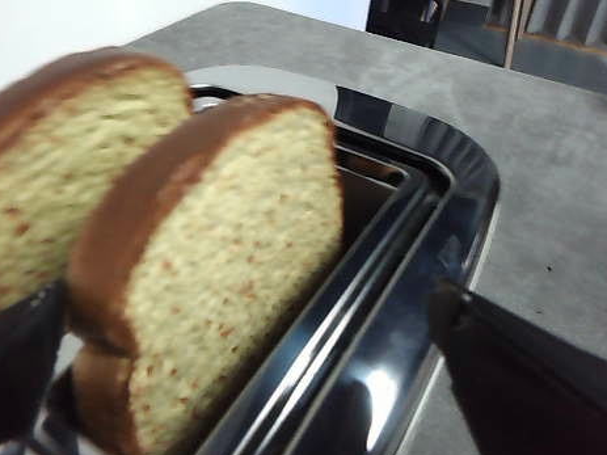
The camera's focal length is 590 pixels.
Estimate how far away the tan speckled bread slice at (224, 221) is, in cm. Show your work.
Real span ≈ 10.3 cm
Edge pixels: (80, 418), (312, 103)
Span in the image = sqrt((312 - 80)^2 + (418 - 103)^2) = 391 px
Depth = focal length * real span / span in the image = 590 * 10.3 / 391 = 15.5 cm
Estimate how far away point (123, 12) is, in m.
0.75
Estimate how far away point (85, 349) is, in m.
0.14
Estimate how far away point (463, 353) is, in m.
0.12
